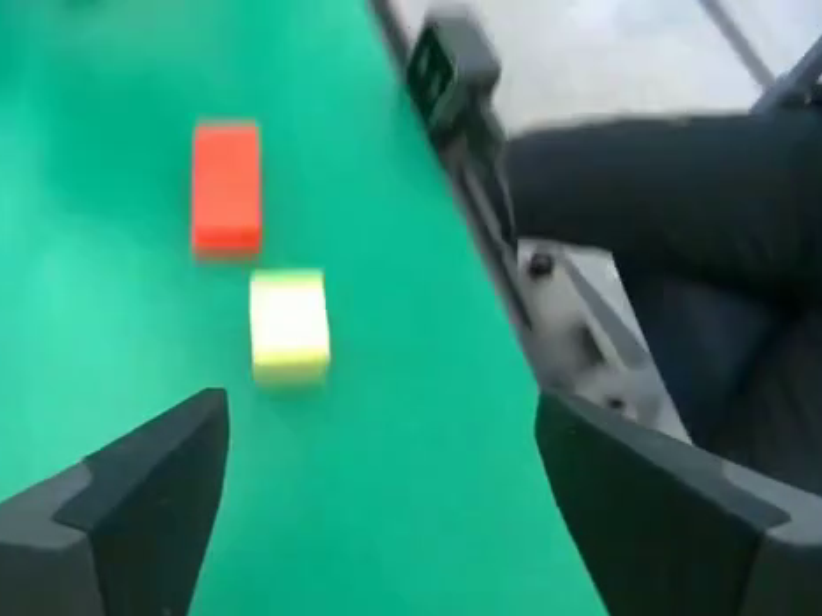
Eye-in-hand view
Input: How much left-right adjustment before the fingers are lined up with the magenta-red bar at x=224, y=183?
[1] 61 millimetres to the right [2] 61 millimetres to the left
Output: 2
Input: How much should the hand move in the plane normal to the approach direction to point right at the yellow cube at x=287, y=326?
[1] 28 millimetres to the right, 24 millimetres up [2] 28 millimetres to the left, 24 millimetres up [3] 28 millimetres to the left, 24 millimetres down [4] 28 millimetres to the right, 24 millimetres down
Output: 3
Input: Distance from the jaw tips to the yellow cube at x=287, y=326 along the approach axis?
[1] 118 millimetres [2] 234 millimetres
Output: 1
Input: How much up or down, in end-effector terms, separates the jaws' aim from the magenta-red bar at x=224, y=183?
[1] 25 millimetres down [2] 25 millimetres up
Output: 2
